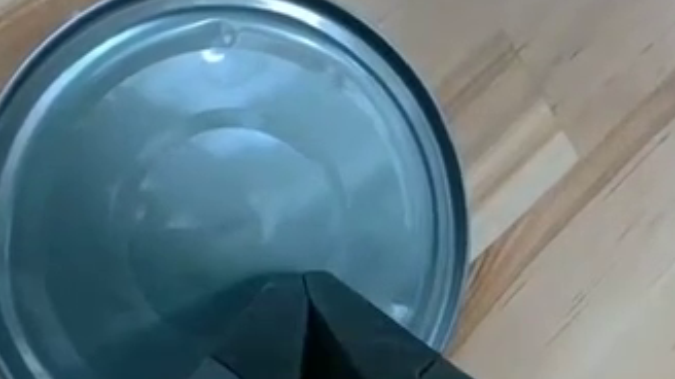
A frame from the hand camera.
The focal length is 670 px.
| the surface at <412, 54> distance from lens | 6.2 inches |
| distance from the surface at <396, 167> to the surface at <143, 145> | 2.0 inches |
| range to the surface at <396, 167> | 5.4 inches |
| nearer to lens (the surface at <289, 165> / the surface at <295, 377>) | the surface at <295, 377> |
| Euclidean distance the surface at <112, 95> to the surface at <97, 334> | 1.7 inches |
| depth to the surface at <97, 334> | 4.7 inches |
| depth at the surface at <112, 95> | 4.7 inches |
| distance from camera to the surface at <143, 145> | 4.8 inches |
